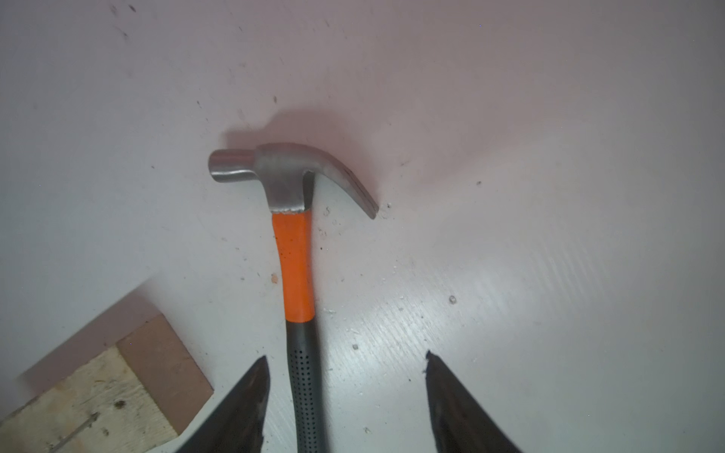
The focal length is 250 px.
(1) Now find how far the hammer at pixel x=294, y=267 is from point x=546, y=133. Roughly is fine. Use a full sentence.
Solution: The direct distance between point x=546, y=133 and the hammer at pixel x=294, y=267 works out to 0.17 metres.
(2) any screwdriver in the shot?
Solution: No, there's no screwdriver in view.
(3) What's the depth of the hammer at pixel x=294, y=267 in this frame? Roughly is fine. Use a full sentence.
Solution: The hammer at pixel x=294, y=267 is at a depth of 0.17 metres.
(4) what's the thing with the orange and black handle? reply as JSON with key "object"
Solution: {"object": "hammer"}
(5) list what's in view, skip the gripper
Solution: hammer, wooden block, white surface
